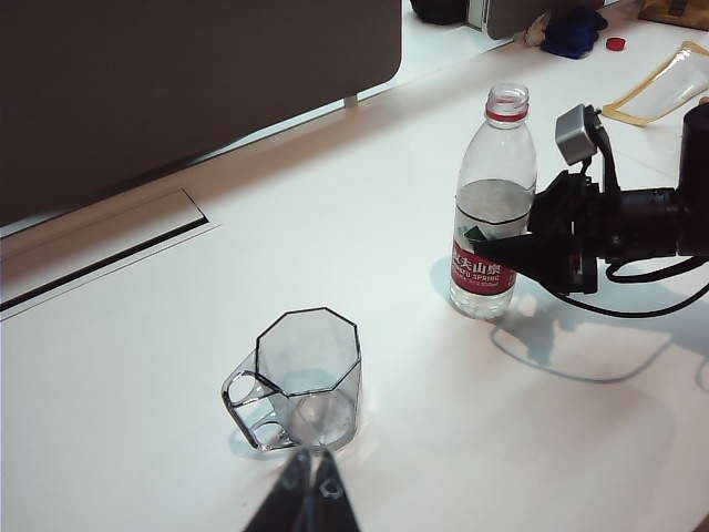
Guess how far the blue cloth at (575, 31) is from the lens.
It's 95 cm away.
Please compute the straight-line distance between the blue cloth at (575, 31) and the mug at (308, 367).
About 86 cm apart.
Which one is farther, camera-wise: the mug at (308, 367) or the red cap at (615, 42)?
The red cap, it's more distant.
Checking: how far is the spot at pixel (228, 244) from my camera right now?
Maybe 62 cm.
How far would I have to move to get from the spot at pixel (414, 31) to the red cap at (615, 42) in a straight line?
I get 39 cm.
